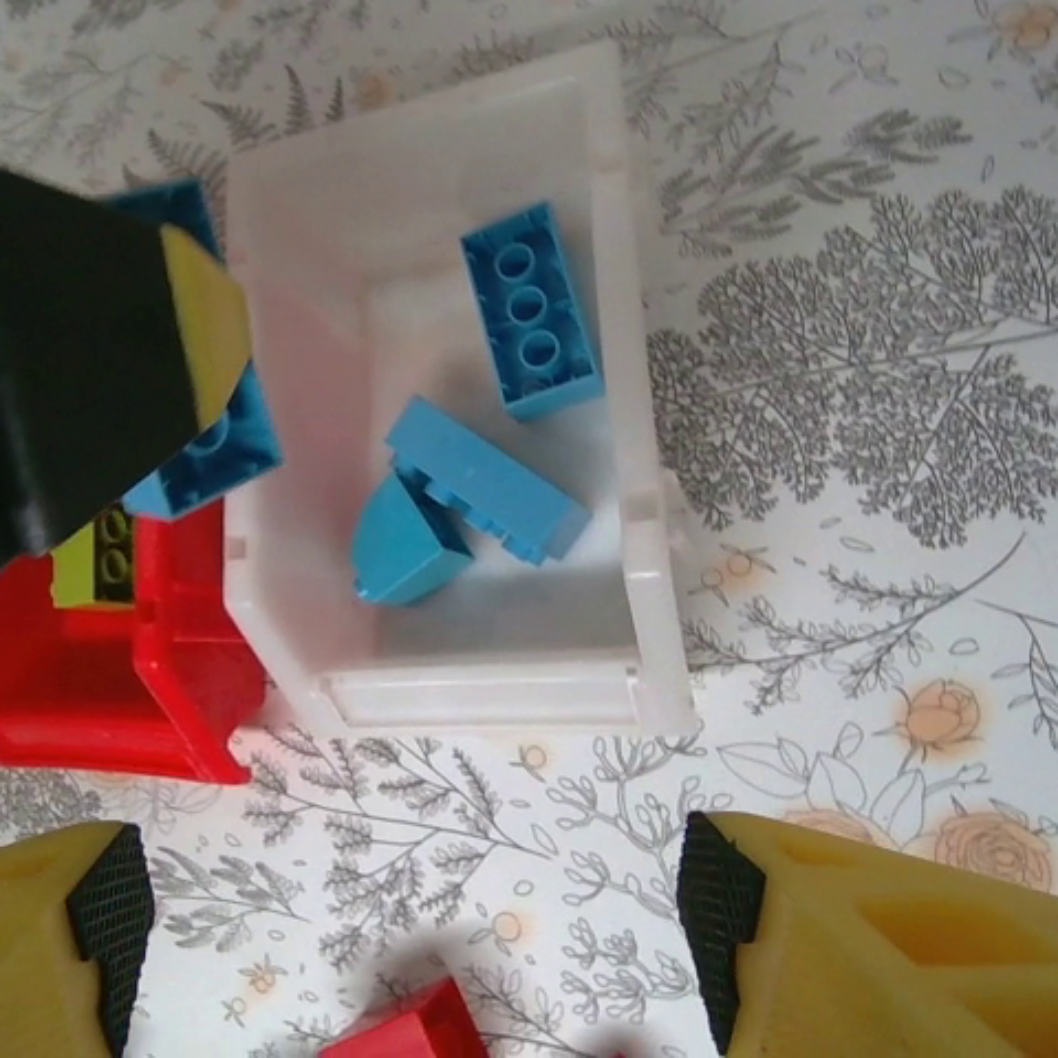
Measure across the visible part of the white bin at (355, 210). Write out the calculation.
Actual size ≈ 18.0 cm
Edges: (398, 107), (468, 727)
Size in pixels = √((468 − 398)² + (727 − 107)²) = 624 px
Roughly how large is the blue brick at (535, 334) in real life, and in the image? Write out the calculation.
Actual size ≈ 6.6 cm
Edges: (500, 221), (559, 408)
Size in pixels = √((559 − 500)² + (408 − 221)²) = 196 px
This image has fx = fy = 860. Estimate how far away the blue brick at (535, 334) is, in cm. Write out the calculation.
Depth = focal length × actual size / size in pixels = 860 × 6.6 / 196 = 29.0 cm
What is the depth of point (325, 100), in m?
0.351
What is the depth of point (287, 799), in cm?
31.4
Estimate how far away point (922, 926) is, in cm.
7.1
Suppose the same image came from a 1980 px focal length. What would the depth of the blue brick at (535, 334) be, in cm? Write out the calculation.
Depth = focal length × actual size / size in pixels = 1980 × 6.6 / 196 = 66.7 cm
